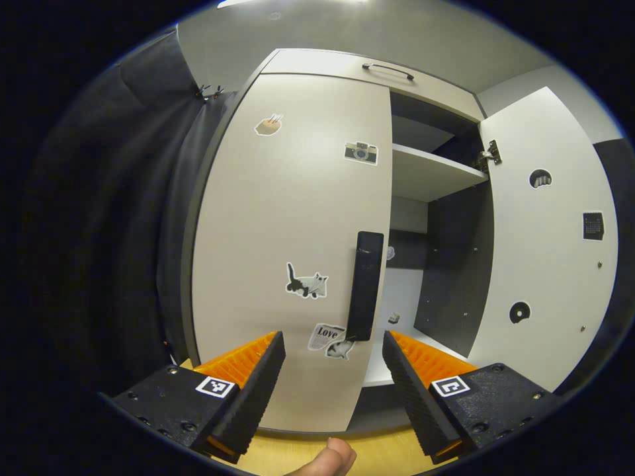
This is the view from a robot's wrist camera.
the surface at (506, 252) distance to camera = 0.252 m.
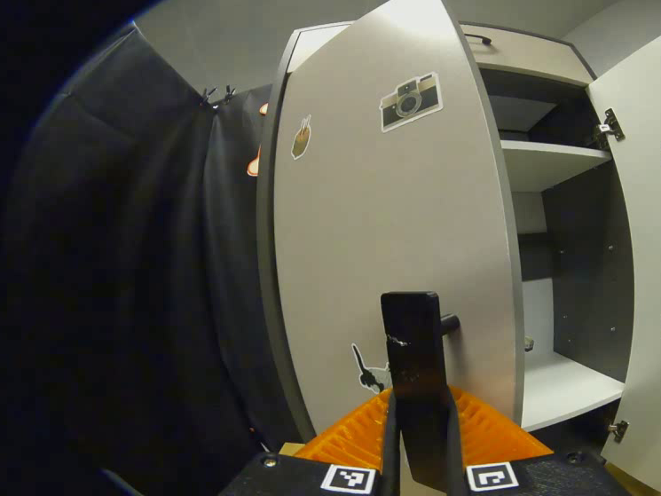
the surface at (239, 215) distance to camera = 0.730 m.
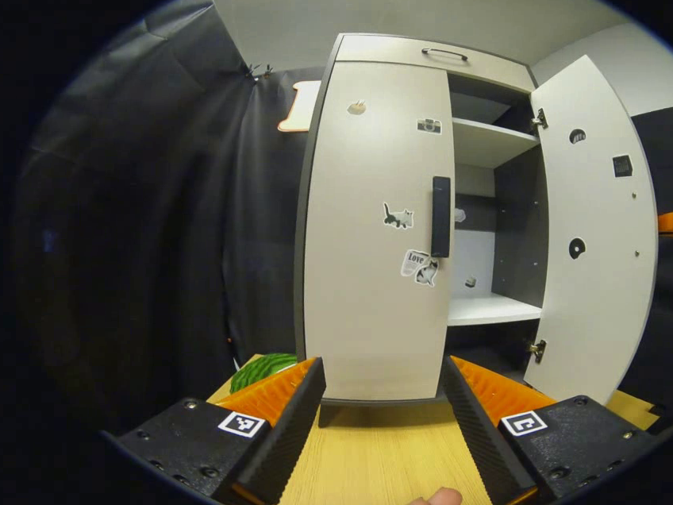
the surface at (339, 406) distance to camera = 0.557 m.
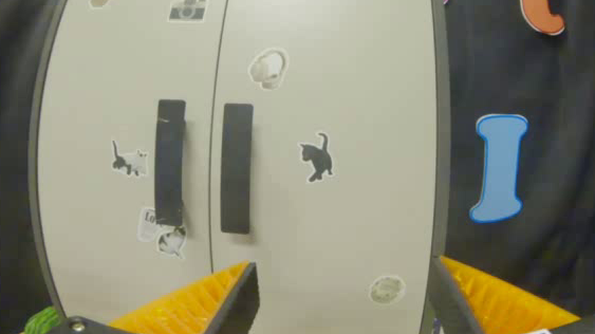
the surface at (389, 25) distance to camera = 0.359 m.
